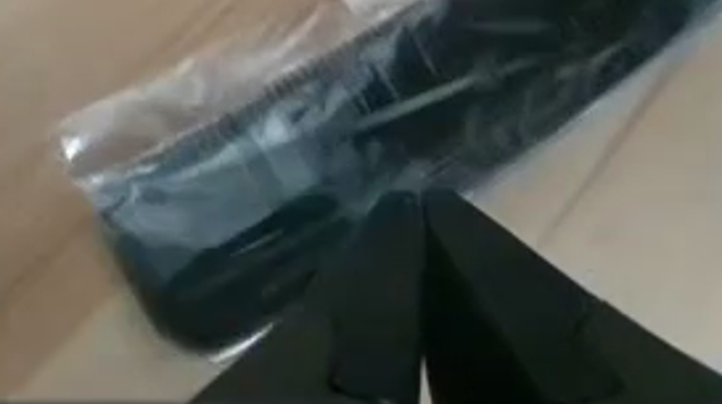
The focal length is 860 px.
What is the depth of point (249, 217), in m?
0.117
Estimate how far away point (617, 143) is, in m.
0.147
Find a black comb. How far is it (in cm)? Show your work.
Position in the image: (456, 85)
Edges: (382, 24), (473, 185)
Size in pixels = sqrt((473 - 382)^2 + (185 - 24)^2) = 185 px
Physical size ≈ 2.9 cm
Depth = focal length * physical size / size in pixels = 860 * 2.9 / 185 = 13.5 cm
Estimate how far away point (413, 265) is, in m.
0.082
